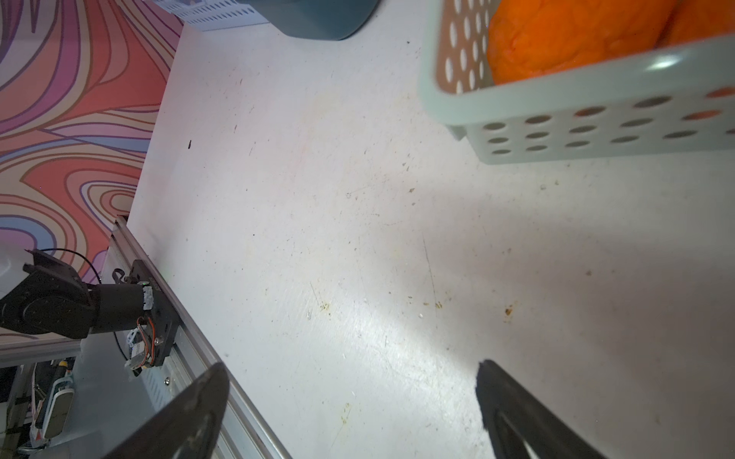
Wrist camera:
1. How far is the orange at (547, 35) from the end of the gripper fingers in centimetres?
Approx. 14.3 centimetres
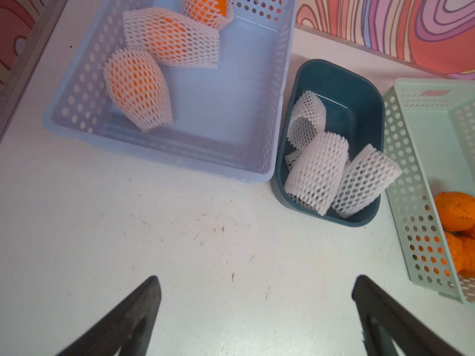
2. How far is the dark blue bin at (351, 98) from the end of the gripper fingers in centimetres?
Approx. 38.1 centimetres
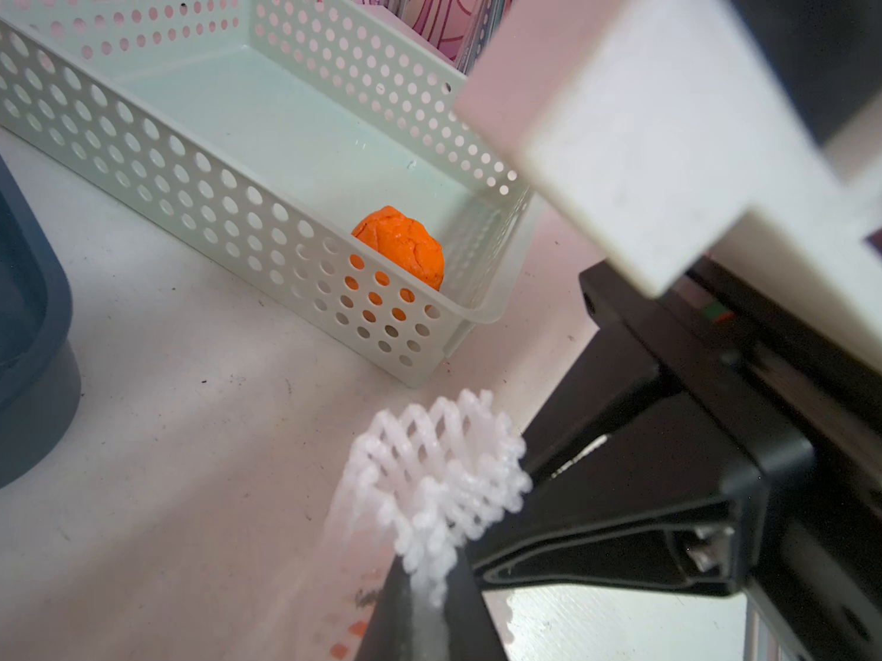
3. How far is the small orange from the end of the gripper fingers in centimetres?
Approx. 17.7 centimetres
